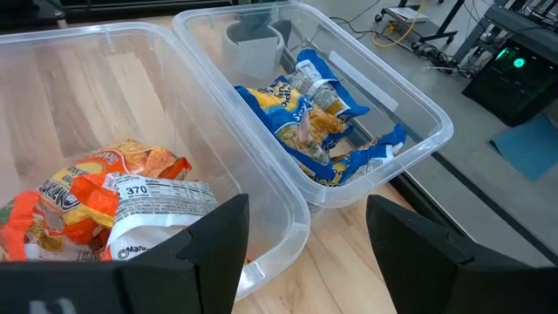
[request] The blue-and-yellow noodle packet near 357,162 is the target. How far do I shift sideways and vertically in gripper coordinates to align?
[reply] The sideways and vertical offset from the gripper's axis to the blue-and-yellow noodle packet near 357,162 is 5.2 centimeters right and 3.2 centimeters down.
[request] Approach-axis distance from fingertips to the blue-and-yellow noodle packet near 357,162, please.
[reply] The gripper's remaining advance to be level with the blue-and-yellow noodle packet near 357,162 is 12.6 centimeters.
